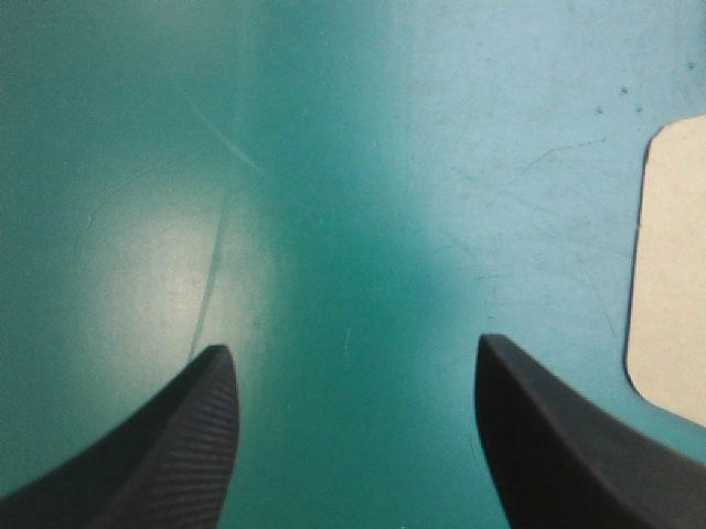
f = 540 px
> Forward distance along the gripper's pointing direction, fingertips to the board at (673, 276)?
Approx. 11.8 centimetres.
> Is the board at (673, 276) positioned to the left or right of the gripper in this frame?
Right.
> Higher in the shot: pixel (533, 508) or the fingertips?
The fingertips.
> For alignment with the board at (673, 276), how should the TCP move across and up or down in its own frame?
Right: 14.2 centimetres / down: 3.0 centimetres.
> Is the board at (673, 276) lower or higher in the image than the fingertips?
Higher.
